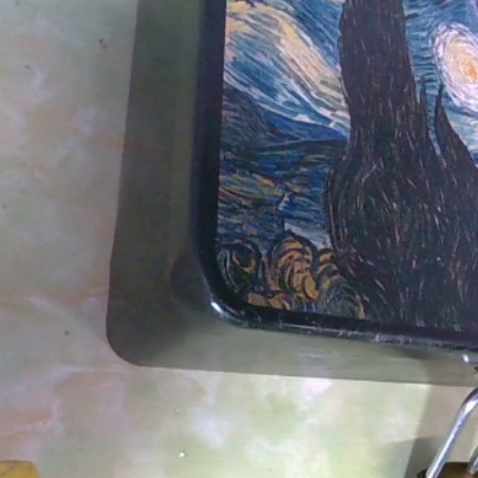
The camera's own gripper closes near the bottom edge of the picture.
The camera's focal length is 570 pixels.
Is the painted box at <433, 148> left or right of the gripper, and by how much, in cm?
right 3.0 cm

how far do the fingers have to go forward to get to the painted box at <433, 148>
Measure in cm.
9.1 cm

